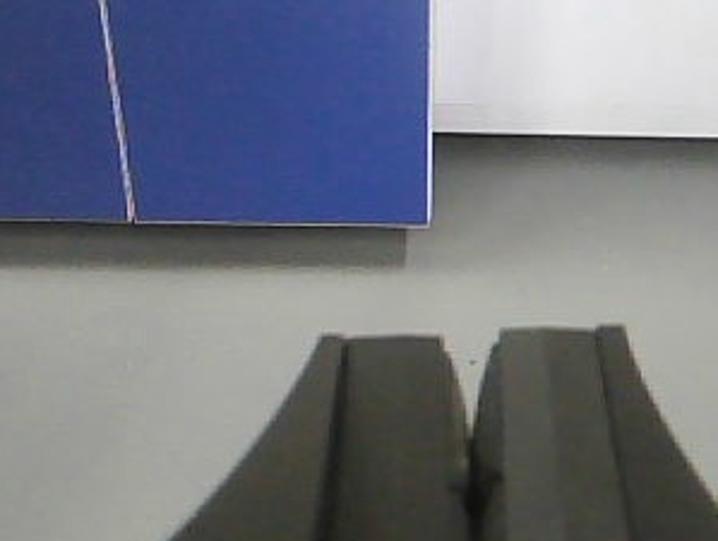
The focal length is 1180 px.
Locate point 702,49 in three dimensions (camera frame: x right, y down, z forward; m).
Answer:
(0.522, -0.333, 1.746)

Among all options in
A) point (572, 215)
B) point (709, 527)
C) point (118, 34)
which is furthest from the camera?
point (572, 215)

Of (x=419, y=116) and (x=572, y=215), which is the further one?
(x=572, y=215)

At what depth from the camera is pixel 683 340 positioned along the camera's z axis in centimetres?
148.7

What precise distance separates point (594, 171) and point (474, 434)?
174.8cm

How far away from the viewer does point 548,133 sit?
185.9 centimetres

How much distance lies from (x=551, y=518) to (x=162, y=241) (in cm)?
162.2

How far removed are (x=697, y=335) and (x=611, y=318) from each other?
112mm

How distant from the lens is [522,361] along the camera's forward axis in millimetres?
107

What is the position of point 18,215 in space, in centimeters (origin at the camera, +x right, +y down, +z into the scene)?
(-44.0, -7.5, 159.6)

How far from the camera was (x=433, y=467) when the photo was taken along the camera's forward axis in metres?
0.10

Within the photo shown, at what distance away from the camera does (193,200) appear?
1.56m

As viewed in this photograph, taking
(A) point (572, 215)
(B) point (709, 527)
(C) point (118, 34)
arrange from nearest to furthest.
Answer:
(B) point (709, 527) < (C) point (118, 34) < (A) point (572, 215)

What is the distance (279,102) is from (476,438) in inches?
54.58

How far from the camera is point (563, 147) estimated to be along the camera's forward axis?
1.86 metres

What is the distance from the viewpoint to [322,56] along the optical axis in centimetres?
142.6

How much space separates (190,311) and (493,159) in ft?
1.81

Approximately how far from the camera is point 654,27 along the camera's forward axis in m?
1.73

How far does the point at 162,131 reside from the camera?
150.6 centimetres

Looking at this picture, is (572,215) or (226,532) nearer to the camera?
(226,532)

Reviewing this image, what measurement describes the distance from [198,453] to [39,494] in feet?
0.54

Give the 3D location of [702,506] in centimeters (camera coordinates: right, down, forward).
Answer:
(2.6, 1.8, 9.0)
